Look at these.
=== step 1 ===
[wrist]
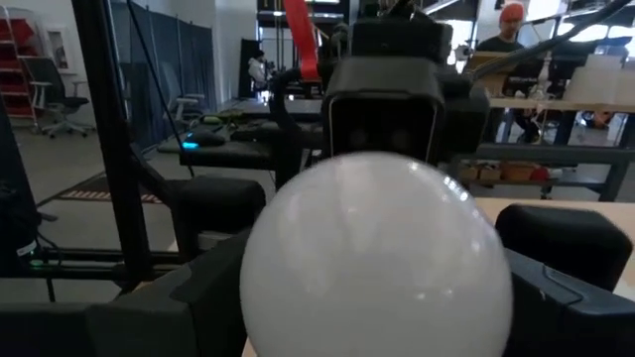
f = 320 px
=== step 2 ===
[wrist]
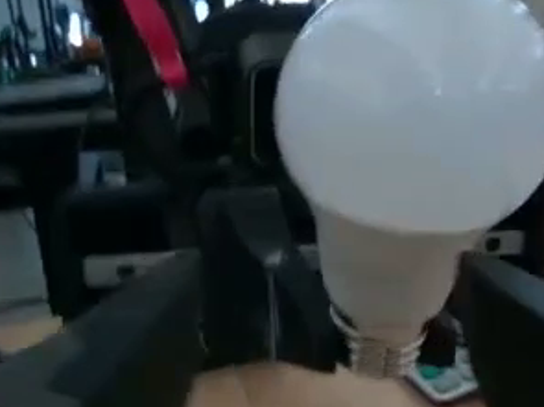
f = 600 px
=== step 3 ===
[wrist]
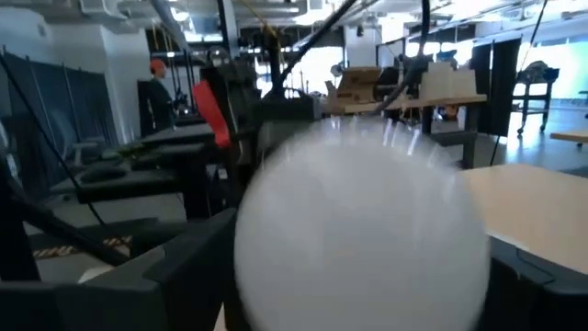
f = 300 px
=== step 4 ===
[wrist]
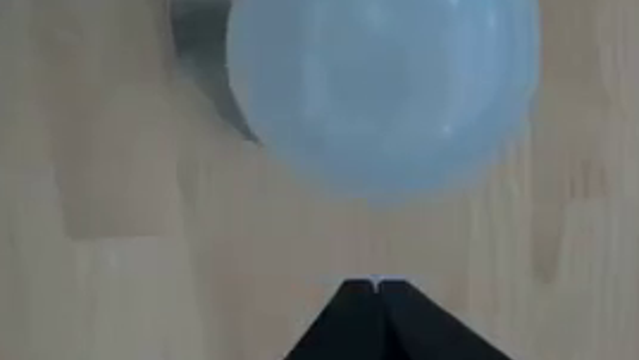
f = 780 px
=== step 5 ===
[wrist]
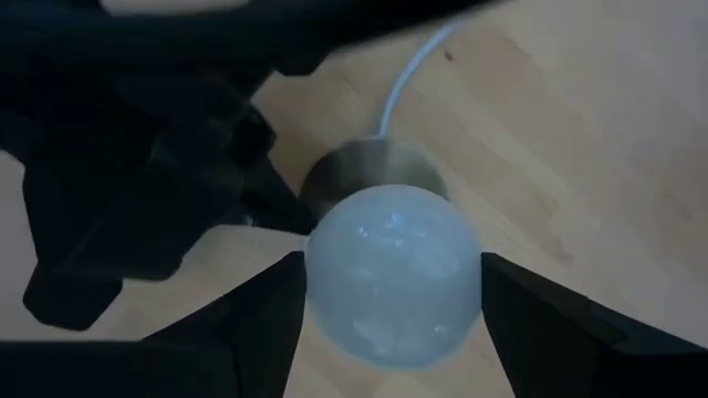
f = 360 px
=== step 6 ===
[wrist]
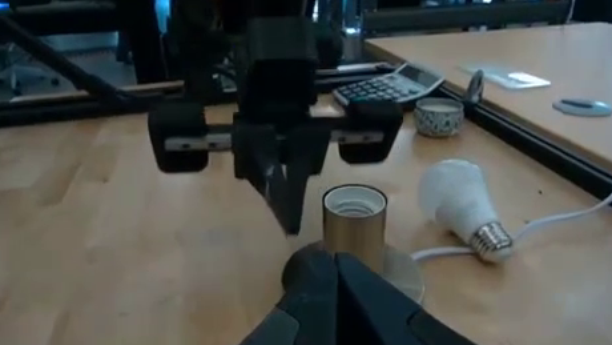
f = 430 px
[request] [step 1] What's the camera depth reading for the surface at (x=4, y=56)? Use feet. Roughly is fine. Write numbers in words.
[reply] thirteen feet
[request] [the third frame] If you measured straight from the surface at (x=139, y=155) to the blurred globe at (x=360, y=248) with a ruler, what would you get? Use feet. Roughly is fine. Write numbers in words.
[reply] four feet
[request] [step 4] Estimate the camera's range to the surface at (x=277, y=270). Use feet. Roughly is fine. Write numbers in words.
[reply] one foot
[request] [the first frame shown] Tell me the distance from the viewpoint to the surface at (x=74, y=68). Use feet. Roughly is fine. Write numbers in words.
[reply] fourteen feet
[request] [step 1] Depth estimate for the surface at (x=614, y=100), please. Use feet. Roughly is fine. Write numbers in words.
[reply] six feet
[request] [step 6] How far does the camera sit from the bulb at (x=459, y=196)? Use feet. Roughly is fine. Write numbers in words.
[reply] one foot
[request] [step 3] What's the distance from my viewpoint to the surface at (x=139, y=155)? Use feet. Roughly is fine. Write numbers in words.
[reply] four feet
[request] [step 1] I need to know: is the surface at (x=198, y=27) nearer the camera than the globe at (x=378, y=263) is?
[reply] no
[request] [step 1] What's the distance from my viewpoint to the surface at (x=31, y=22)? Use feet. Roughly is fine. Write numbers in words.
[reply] thirteen feet
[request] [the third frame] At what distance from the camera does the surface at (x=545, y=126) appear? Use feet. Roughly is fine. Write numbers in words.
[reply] fifteen feet
